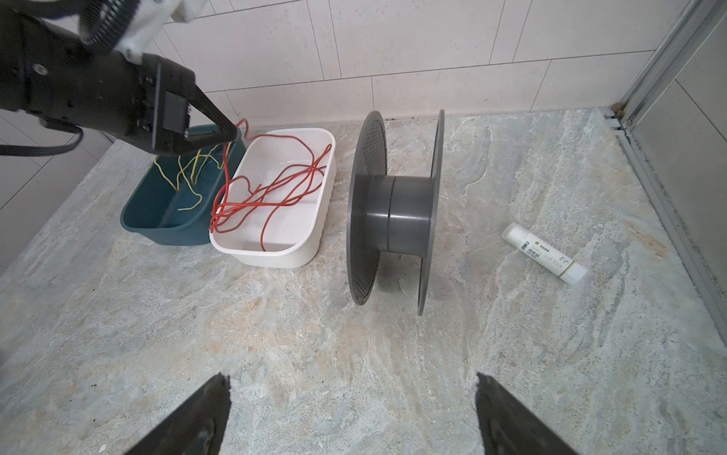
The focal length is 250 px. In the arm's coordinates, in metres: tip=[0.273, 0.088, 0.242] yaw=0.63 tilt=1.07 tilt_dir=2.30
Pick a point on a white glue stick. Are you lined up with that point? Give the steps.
White glue stick: pixel (539, 250)
Going straight down, the gripper lands at: (384, 418)
Error right in the picture ≈ 0.211 m
Error up in the picture ≈ 0.163 m
Picture right, in the arm's axes = (cos(yaw), sin(yaw)) = (cos(0.63), sin(0.63)) = (0.808, 0.589)
Picture up, in the arm's axes = (-sin(yaw), cos(yaw)) = (-0.589, 0.808)
Move = error right · picture right + error up · picture up = 0.211 · (0.808, 0.589) + 0.163 · (-0.589, 0.808) = (0.074, 0.256) m
Target = tip + move = (0.273, 0.088) + (0.074, 0.256) = (0.347, 0.344) m
Length of the move = √(0.074² + 0.256²) = 0.266 m
Lined up (within 0.02 m)? 0.266 ≥ 0.02, so no
